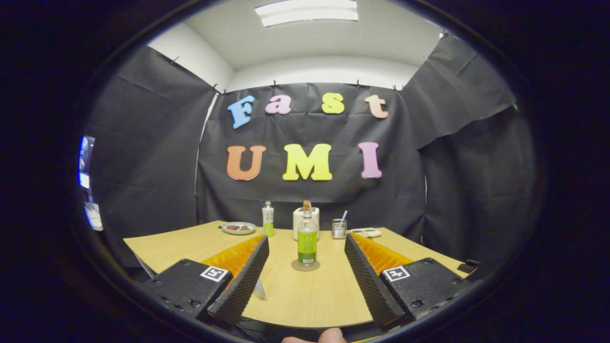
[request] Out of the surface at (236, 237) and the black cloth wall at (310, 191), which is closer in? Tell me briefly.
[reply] The surface at (236, 237) is closest.
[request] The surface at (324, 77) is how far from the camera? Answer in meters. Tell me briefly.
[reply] Looks like 1.356 m.
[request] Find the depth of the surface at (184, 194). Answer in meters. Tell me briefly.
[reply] Close to 0.894 m.
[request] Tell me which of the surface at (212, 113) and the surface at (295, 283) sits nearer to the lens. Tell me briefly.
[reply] The surface at (295, 283) is closest.
